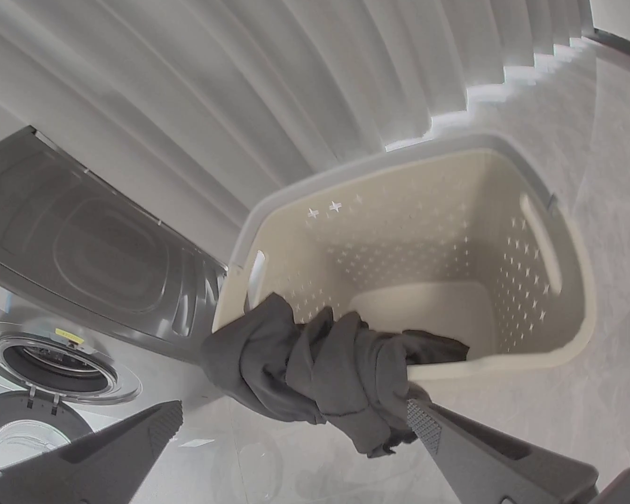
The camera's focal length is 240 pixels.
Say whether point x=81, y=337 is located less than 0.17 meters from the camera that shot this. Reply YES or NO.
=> NO
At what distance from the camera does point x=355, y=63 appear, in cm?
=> 58.3 centimeters
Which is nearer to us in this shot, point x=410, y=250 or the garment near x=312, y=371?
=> the garment near x=312, y=371
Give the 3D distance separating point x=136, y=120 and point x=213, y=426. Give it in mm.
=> 898 millimeters
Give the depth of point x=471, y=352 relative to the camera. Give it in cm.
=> 40.3 centimeters
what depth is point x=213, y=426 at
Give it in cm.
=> 59.3 centimeters
